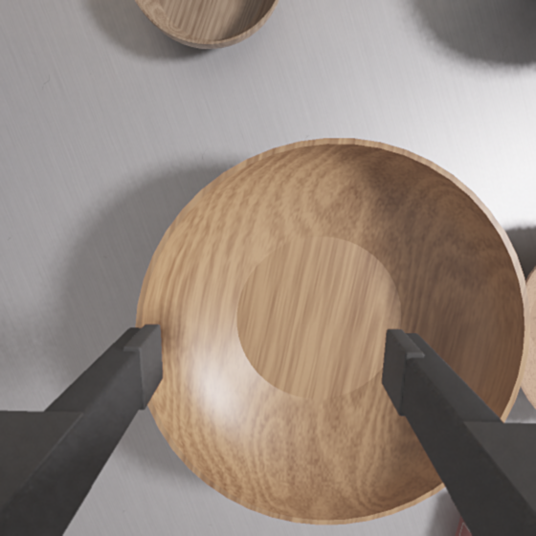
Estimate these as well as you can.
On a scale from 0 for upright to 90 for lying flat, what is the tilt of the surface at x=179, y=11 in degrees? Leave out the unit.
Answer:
90
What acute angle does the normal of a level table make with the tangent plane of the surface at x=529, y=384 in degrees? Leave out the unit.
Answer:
43
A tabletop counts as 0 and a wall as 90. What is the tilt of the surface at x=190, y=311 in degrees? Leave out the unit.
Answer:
37
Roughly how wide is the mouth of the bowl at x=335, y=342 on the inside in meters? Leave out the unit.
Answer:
0.226
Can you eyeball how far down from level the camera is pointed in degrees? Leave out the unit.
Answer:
84
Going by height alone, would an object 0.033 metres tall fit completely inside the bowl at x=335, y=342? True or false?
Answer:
True.
